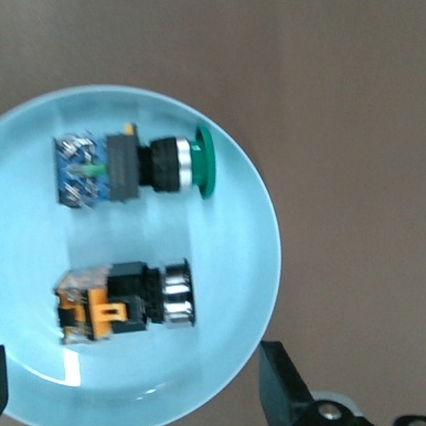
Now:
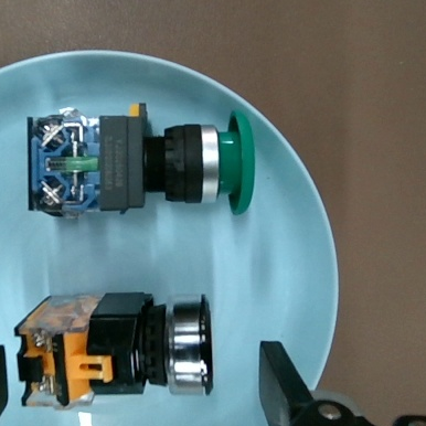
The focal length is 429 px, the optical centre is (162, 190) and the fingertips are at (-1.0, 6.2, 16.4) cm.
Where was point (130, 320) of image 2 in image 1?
[135, 279]
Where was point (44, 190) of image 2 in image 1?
[68, 190]
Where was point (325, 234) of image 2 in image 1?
[270, 214]
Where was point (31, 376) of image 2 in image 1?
[67, 322]
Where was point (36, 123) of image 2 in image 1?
[60, 142]
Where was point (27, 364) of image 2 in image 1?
[63, 314]
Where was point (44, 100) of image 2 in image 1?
[58, 123]
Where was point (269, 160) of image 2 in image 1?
[227, 159]
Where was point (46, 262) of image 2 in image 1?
[67, 243]
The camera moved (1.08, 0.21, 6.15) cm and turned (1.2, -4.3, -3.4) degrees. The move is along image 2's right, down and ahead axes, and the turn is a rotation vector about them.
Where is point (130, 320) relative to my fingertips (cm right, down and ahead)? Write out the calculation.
Same point in image 1: (135, 279)
Lens distortion: small
Corrected for the turn = (135, 279) rotated by (-1.2, 4.3, 3.4) degrees = (162, 287)
Shift in y = 287 − 320 = -33 px
Pixels from centre = 287 − 190 = 97 px
Depth = (focal length × move down − pixels from centre × move ahead) ÷ shift = (429 × 0.21 − 97 × 6.15) ÷ (-33) = (90.09 − 596.55) ÷ (-33) = -506.46 ÷ (-33) = 15.3 cm
Right of the camera = (x − centre x) × depth ÷ focal length = (130 − 162) × 15.3 ÷ 429 = -1.1 cm
Down from the camera = (y − centre y) × depth ÷ focal length = (320 − 190) × 15.3 ÷ 429 = 4.6 cm
From the fingertips = (right, down, depth) − fingertips = (-1.1, 4.6, 15.3) − (-1.0, 6.2, 16.4) = (-0.1, -1.6, -1.1) cm
Between the fingers? maybe
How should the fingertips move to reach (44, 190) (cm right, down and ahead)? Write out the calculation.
Same point in image 1: (68, 190)
Lens distortion: small
Corrected for the turn = (68, 190) rotated by (-1.2, 4.3, 3.4) degrees = (101, 194)
Shift in x = 101 − 44 = 57 px
Pixels from centre = 101 − 162 = -61 px
Depth = (focal length × move right − pixels from centre × move ahead) ÷ shift = (429 × 1.08 − (-61) × 6.15) ÷ 57 = (463.32 − (-375.15)) ÷ 57 = 838.47 ÷ 57 = 14.7 cm
Right of the camera = (x − centre x) × depth ÷ focal length = (44 − 162) × 14.7 ÷ 429 = -4.0 cm
Down from the camera = (y − centre y) × depth ÷ focal length = (190 − 190) × 14.7 ÷ 429 = 0.0 cm
From the fingertips = (right, down, depth) − fingertips = (-4.0, 0.0, 14.7) − (-1.0, 6.2, 16.4) = (-3.0, -6.2, -1.7) cm
Between the fingers? no
